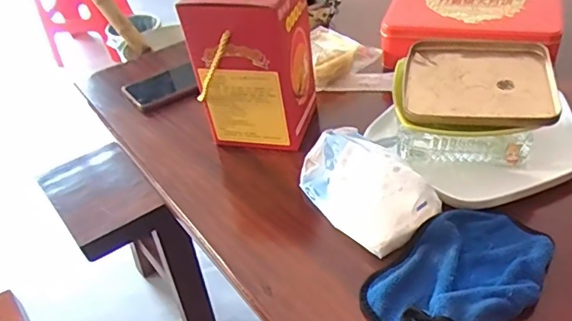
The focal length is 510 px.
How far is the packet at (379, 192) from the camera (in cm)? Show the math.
Edge pixels: (312, 146), (413, 234)
Physical size ~ 13.0 cm
Size in pixels = sqrt((413 - 312)**2 + (234 - 146)**2) = 134 px
Distance = focal length * physical size / size in pixels = 510 * 13.0 / 134 = 49.5 cm
